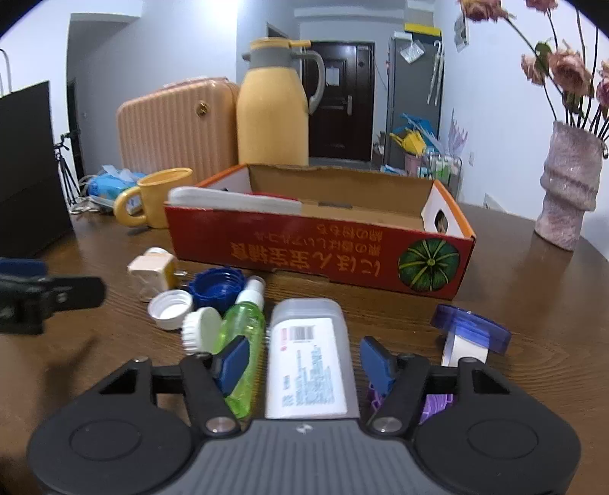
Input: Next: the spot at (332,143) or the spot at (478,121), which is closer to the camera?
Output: The spot at (478,121).
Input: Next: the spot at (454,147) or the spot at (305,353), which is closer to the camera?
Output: The spot at (305,353).
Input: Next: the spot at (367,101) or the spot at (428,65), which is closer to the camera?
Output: The spot at (428,65).
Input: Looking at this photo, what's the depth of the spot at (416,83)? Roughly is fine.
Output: 2.2 metres.
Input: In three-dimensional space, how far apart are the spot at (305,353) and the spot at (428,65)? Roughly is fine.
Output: 3.1 metres.
